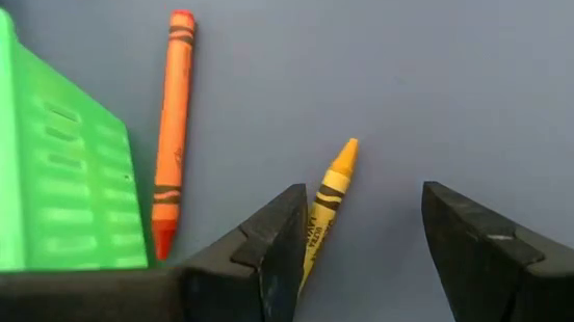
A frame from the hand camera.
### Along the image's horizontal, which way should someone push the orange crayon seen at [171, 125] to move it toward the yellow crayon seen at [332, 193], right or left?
right

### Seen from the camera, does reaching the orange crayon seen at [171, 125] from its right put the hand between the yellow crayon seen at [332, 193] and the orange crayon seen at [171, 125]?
yes

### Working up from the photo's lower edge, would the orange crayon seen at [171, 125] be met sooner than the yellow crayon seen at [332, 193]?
no

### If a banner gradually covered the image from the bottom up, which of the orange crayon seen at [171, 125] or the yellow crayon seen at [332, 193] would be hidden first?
the yellow crayon

